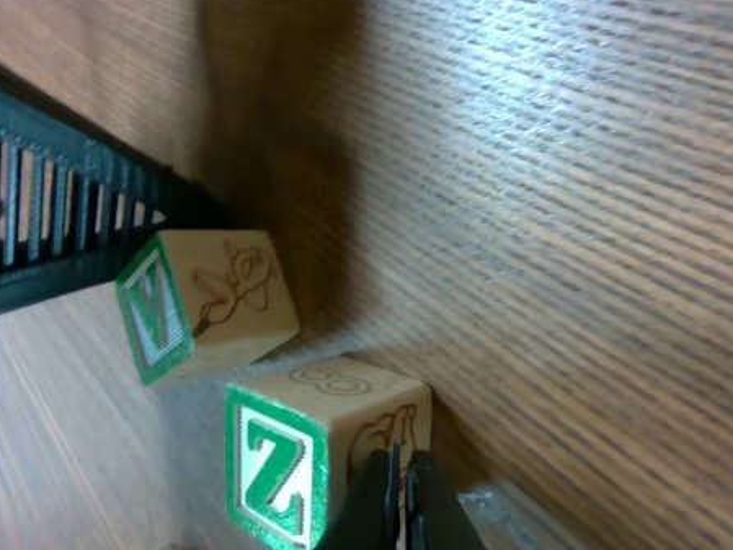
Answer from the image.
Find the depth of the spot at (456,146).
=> 10.2 centimeters
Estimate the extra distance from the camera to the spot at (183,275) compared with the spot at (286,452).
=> 2.4 centimeters
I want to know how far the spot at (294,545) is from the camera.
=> 9.7 centimeters
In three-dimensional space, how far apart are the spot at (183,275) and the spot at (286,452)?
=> 4.8 centimeters
